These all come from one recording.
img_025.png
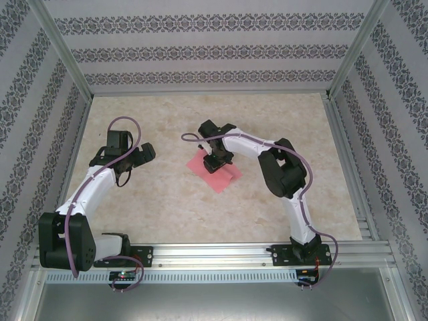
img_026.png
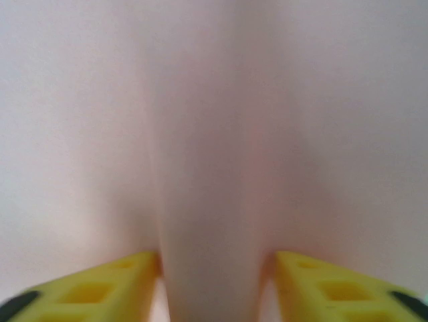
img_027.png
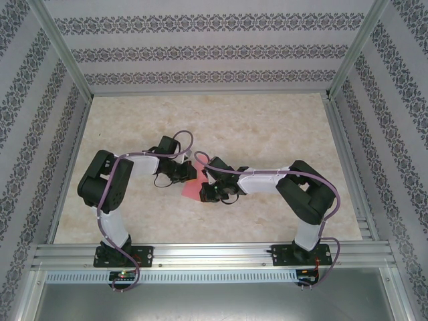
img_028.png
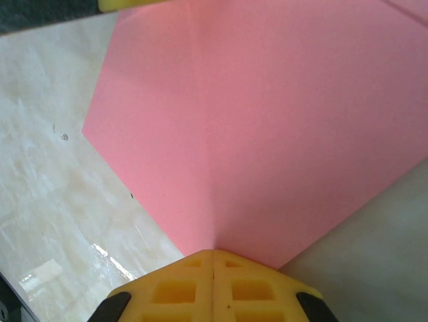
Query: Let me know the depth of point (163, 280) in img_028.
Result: 7.0 cm
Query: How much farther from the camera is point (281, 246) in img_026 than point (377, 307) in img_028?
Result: 2.4 cm
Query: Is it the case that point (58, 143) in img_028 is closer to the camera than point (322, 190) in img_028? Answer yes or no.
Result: No
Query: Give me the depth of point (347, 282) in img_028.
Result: 6.7 cm
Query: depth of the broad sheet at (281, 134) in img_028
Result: 6.8 cm
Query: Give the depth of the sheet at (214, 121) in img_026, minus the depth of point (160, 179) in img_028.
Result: -2.3 cm
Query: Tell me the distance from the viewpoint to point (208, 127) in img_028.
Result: 7.9 cm
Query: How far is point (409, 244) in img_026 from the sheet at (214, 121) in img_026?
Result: 7.9 cm
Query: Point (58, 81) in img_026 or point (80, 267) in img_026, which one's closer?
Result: Point (58, 81) in img_026
